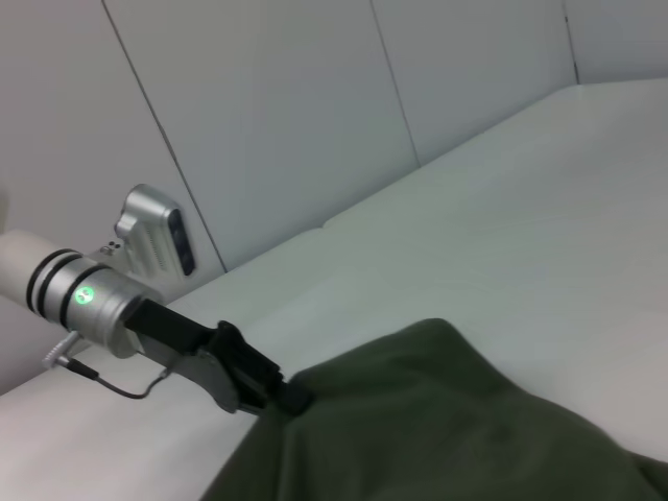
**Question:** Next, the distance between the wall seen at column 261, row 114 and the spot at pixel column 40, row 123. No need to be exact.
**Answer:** 0.30 metres

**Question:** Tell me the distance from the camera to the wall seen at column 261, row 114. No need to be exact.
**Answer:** 0.93 metres

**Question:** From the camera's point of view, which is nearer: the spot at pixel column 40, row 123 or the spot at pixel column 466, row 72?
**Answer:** the spot at pixel column 40, row 123

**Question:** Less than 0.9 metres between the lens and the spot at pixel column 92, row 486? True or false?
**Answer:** true

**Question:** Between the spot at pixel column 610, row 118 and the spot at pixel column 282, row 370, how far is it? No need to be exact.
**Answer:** 0.66 metres

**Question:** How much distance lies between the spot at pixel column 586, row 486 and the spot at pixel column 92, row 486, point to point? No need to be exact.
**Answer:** 0.41 metres

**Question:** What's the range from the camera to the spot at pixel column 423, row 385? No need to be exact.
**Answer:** 0.50 metres

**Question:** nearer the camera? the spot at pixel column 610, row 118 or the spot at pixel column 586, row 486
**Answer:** the spot at pixel column 586, row 486

